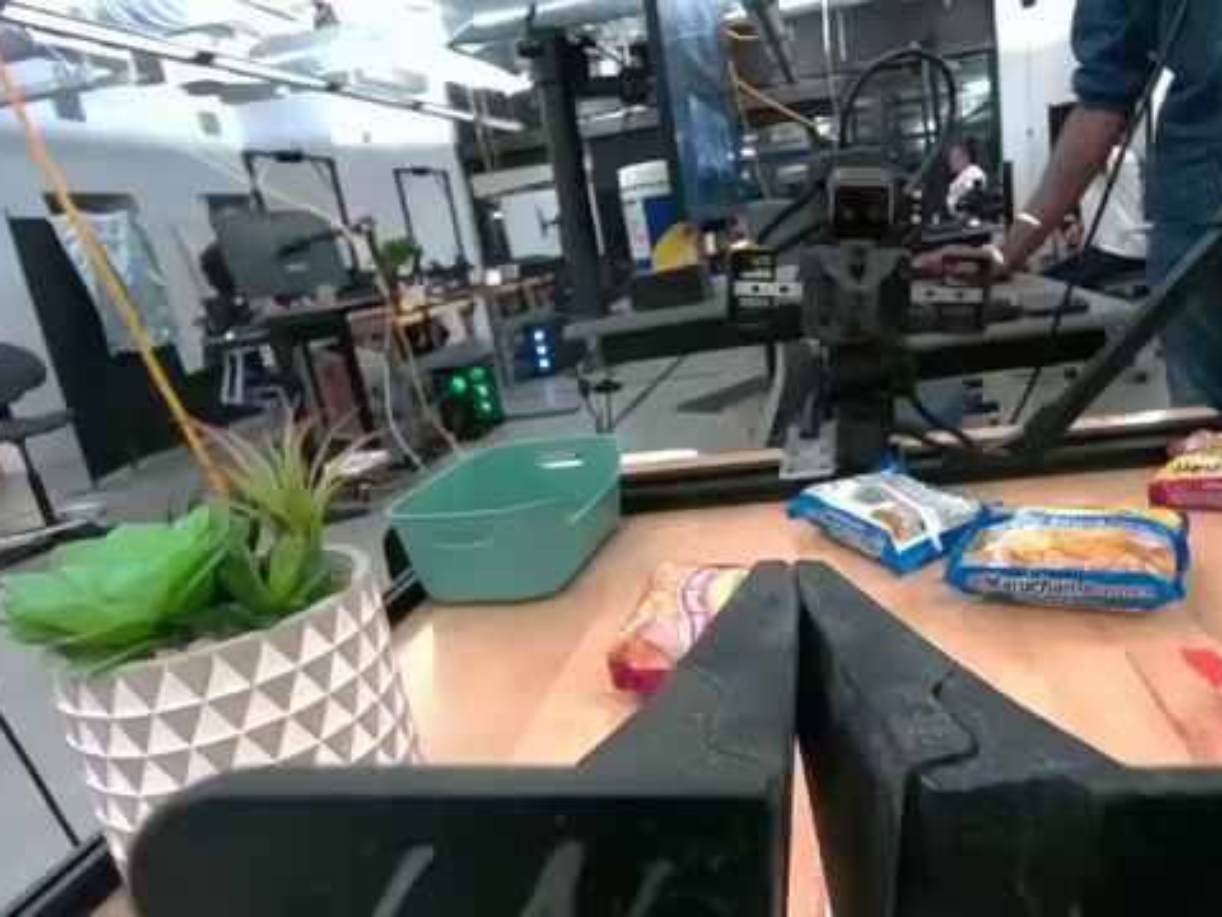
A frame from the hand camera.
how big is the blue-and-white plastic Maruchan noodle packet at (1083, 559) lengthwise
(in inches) 5.2
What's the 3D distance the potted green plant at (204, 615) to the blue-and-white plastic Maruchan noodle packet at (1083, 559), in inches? 17.5
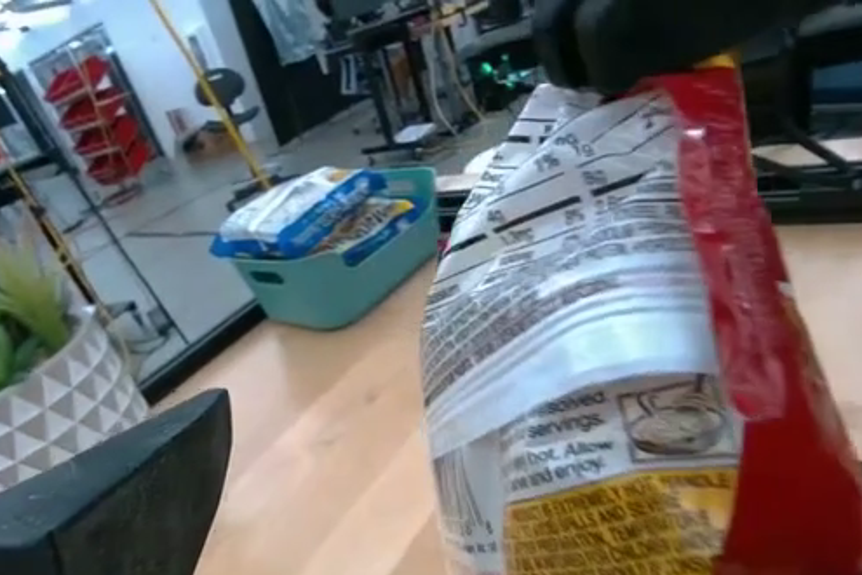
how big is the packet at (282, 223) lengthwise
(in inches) 5.8
